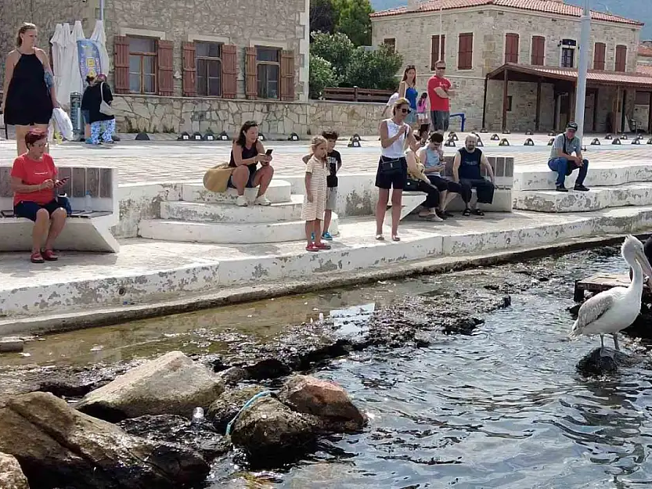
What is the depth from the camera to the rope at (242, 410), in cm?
591.2
